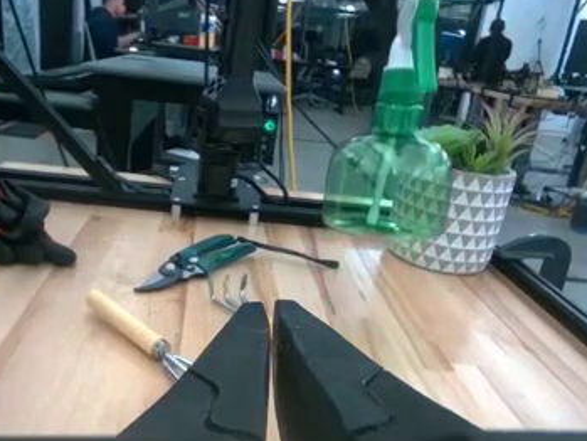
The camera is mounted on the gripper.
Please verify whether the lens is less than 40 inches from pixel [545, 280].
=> yes
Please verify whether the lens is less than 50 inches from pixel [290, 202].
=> yes
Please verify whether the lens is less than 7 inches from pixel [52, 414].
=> no
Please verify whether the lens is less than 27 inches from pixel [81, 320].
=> yes
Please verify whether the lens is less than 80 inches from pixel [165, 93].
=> yes
